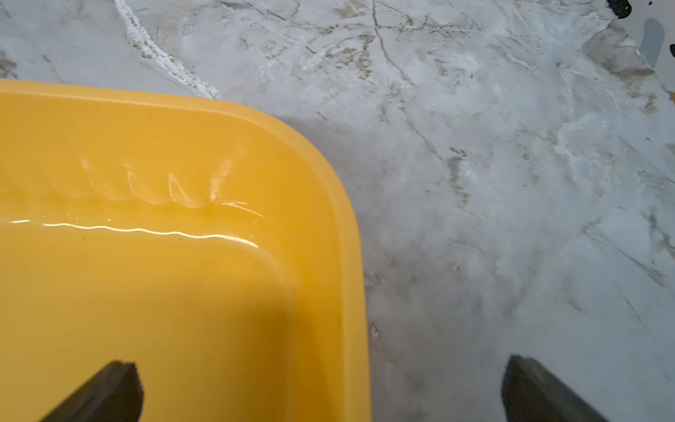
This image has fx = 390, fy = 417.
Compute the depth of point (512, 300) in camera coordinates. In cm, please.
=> Approx. 17.8 cm
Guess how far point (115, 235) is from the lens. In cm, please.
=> Approx. 16.3 cm
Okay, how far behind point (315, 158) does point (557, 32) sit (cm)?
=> Approx. 15.9 cm
